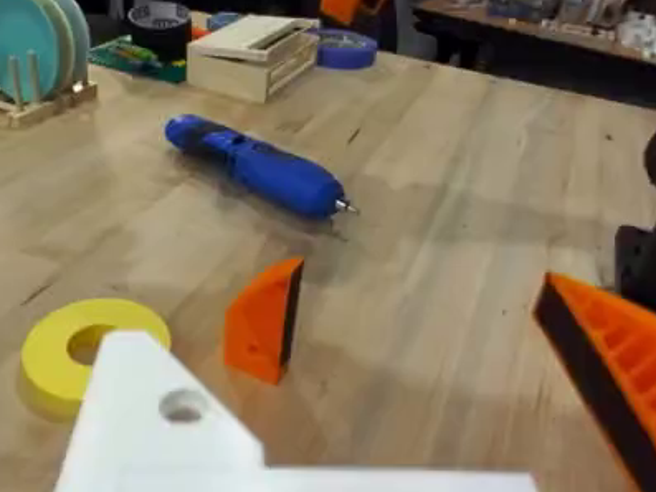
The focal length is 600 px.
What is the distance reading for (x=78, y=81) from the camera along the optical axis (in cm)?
68.2

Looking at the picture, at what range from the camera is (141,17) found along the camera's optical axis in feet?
2.65

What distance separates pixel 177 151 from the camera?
24.15 inches

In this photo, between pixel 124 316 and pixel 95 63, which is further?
pixel 95 63

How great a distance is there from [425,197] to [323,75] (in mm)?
332

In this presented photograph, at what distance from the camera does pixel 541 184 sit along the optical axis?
2.115 ft

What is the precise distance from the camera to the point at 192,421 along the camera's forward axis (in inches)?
5.22

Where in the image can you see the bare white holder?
[157, 436]

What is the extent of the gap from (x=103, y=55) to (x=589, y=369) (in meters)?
0.79

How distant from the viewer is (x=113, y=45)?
0.81 m

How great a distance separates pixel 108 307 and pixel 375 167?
0.33m

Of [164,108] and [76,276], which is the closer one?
[76,276]

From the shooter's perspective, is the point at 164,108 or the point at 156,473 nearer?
the point at 156,473

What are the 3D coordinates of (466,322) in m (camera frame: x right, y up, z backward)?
(0.099, -0.055, -0.446)

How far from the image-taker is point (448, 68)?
3.007 feet

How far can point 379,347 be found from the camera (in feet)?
1.35

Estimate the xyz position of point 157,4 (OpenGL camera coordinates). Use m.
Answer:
(-0.245, 0.348, -0.852)

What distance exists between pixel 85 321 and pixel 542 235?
0.40 m
